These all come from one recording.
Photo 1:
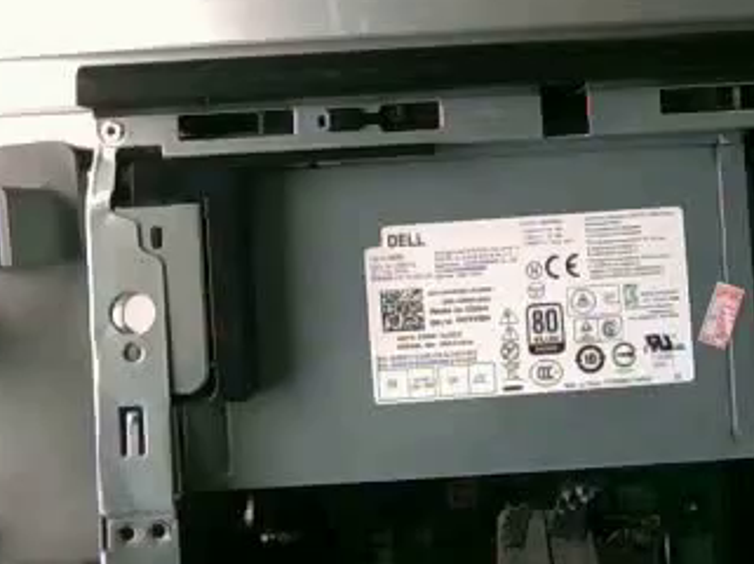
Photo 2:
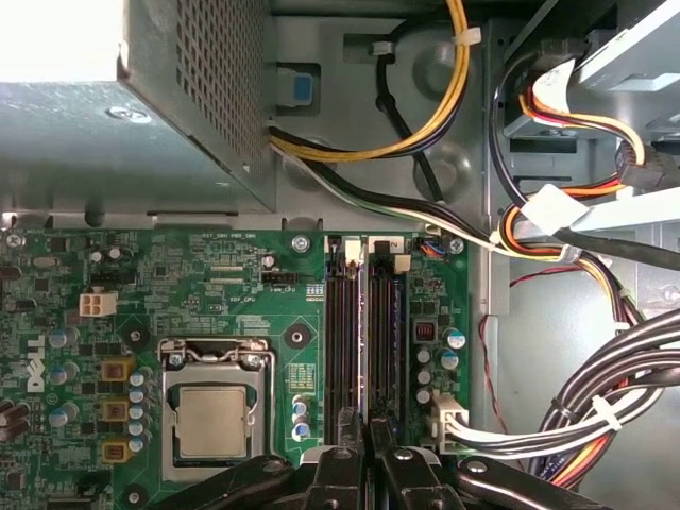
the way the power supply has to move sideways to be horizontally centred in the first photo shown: left.
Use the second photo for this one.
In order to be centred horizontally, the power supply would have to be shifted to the right.
